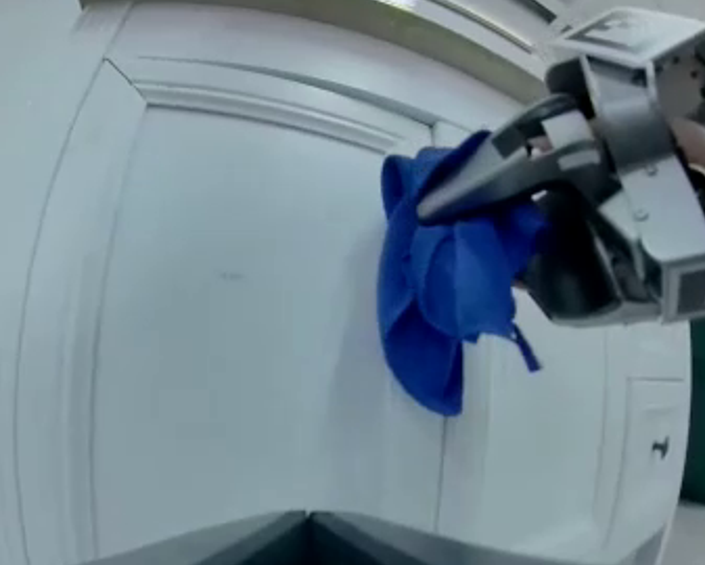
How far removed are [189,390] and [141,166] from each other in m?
0.155

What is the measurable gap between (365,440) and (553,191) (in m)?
0.185

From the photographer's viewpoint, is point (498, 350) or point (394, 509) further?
point (498, 350)

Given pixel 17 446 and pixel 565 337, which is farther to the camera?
pixel 565 337

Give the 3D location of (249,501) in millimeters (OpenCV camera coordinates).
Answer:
(-60, 132, 153)

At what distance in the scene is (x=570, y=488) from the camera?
0.852 feet

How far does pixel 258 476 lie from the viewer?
0.160 m

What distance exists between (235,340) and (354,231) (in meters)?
0.114

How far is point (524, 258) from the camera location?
16.1cm

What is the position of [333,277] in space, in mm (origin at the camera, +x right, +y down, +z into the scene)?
(-12, -4, 215)

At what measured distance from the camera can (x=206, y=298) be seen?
0.179 meters

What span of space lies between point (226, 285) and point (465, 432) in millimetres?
204

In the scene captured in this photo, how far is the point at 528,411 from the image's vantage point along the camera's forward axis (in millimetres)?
253

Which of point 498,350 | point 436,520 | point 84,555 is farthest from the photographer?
point 498,350

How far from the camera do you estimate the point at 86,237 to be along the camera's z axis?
0.157 metres

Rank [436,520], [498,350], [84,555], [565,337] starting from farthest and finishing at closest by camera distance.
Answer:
[565,337] → [498,350] → [436,520] → [84,555]

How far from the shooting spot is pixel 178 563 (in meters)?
0.046

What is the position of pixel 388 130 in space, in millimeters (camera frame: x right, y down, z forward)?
(32, -130, 270)

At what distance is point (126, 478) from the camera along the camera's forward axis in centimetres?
13.0

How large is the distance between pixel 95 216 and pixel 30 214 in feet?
0.157

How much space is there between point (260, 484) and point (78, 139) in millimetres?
268

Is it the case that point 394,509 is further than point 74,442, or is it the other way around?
point 394,509

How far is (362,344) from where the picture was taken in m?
0.209
